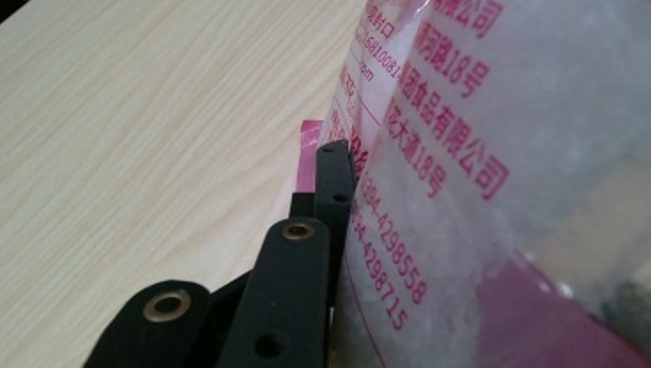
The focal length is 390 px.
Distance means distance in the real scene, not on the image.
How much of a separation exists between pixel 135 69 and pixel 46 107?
73mm

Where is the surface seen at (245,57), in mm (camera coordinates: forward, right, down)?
(236, -49, -78)

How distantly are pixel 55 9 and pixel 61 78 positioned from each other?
10.5 cm

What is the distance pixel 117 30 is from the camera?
0.29 meters

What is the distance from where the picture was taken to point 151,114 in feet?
0.78

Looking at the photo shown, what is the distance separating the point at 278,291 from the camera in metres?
0.06

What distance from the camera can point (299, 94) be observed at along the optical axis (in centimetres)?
20.8

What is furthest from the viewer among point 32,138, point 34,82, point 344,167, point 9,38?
point 9,38

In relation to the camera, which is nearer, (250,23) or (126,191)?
(126,191)

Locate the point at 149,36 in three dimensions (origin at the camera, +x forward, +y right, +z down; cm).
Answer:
(27.9, -12.7, -10.7)

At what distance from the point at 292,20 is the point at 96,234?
0.17 meters

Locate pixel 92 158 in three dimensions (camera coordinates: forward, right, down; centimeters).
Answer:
(23.5, -14.0, -1.6)

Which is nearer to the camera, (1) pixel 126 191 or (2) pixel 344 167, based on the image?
(2) pixel 344 167

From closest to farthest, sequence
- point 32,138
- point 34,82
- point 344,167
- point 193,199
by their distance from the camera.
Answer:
point 344,167, point 193,199, point 32,138, point 34,82

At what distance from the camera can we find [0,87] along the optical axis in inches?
12.08

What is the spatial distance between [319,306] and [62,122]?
0.27 metres

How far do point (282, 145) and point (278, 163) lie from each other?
0.01 m

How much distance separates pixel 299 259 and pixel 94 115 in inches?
9.55

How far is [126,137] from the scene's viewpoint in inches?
9.24

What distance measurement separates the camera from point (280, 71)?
0.726 feet

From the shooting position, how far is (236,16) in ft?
0.85

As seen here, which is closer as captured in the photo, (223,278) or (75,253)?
(223,278)

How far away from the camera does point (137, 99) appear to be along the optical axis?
249mm
